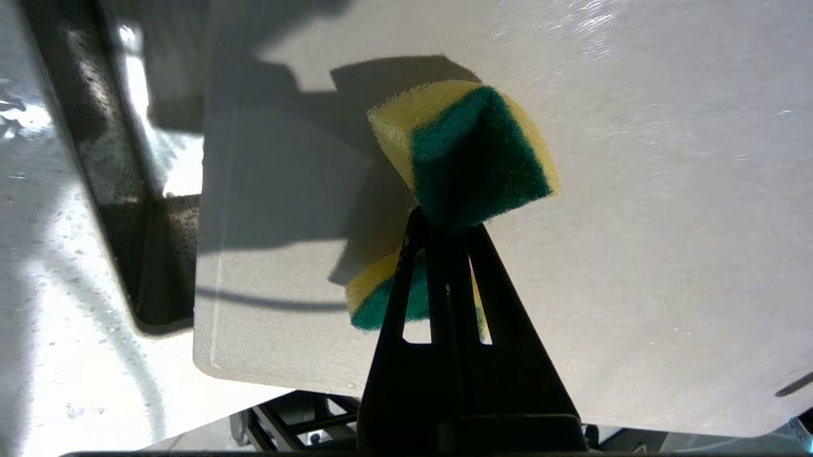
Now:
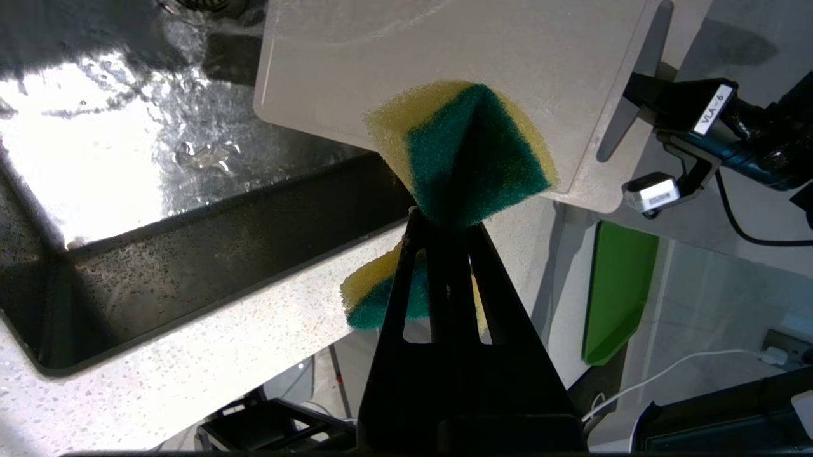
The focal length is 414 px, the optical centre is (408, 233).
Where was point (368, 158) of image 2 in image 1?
hidden
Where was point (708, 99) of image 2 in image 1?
out of view
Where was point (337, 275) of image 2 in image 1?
hidden
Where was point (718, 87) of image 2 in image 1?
out of view
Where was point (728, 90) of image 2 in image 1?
out of view
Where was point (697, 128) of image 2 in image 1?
out of view
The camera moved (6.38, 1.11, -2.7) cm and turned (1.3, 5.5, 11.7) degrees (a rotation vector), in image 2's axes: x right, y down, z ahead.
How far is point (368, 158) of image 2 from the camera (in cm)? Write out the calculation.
Match in image 1: hidden, so can't triangulate
Estimated depth ~ 66.5 cm
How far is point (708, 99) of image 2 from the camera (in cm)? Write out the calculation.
Match in image 1: out of view, so can't triangulate
Estimated depth ~ 35.3 cm
